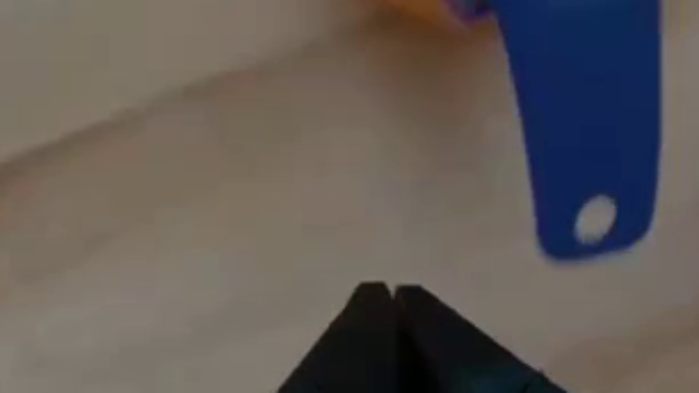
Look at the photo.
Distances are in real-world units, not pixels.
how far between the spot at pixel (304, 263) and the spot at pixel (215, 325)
roughly 3.4 centimetres
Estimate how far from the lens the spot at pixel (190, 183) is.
roughly 22.4 centimetres
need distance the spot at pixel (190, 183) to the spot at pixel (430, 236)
roughly 7.6 centimetres
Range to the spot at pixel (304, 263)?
roughly 23.0 centimetres
